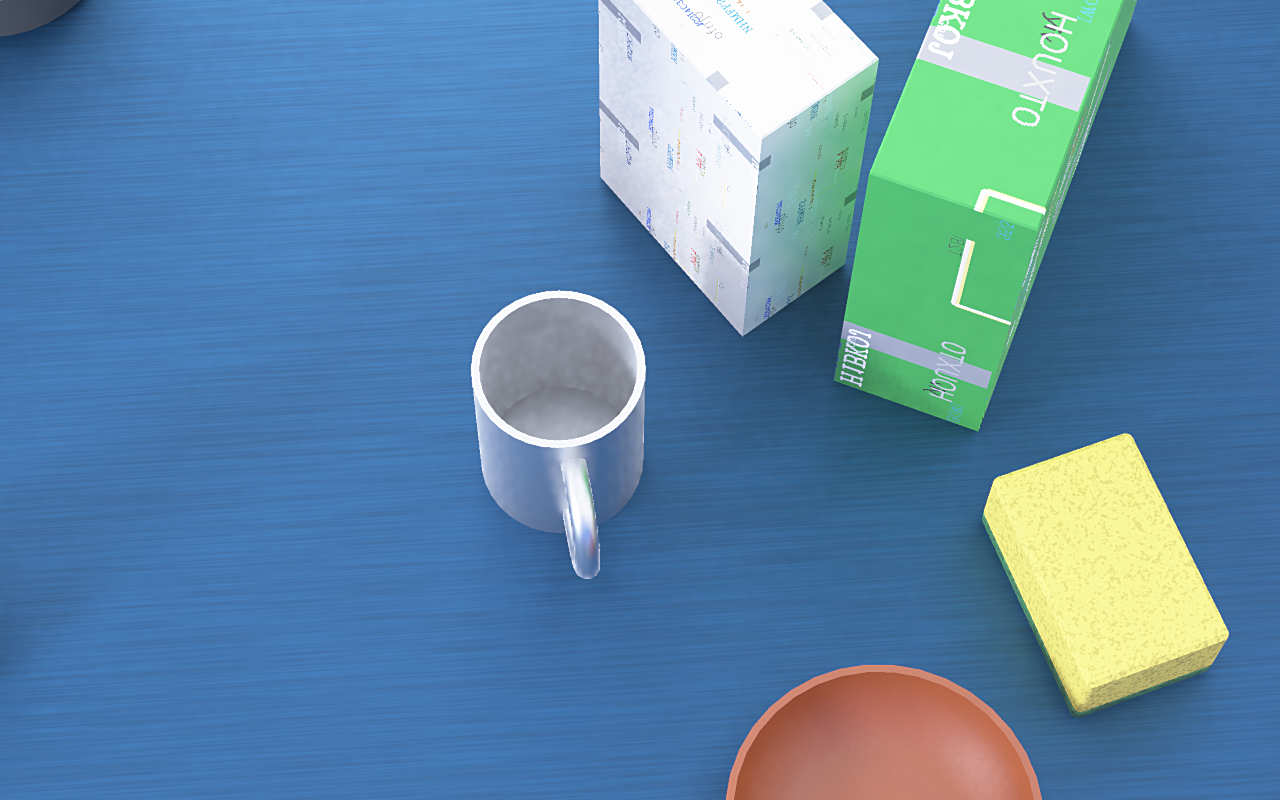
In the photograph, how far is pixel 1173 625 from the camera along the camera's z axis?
1035 millimetres

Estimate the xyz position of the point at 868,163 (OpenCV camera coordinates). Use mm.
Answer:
(100, -103, 1166)

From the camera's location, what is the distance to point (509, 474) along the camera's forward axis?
41.47 inches

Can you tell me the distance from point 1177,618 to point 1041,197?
0.611ft

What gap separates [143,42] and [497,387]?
24.9 centimetres

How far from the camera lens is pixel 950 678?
1.067 m

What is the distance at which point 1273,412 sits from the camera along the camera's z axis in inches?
43.99

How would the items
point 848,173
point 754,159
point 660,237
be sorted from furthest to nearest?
point 660,237 > point 848,173 > point 754,159

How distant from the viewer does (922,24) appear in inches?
47.13

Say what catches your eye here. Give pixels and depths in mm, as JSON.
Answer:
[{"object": "mug", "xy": [557, 395], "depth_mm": 1113}, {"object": "box", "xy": [736, 139], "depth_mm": 1003}]

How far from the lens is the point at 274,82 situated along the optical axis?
1.181 m

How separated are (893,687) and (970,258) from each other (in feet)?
0.571

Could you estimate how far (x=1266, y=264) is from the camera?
1.147 m

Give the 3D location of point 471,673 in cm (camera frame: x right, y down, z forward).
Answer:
(-6.7, 10.9, 106.6)

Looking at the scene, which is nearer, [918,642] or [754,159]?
[754,159]

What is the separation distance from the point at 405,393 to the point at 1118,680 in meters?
0.316

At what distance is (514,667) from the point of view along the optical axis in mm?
1067

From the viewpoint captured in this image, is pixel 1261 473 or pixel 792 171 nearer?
pixel 792 171
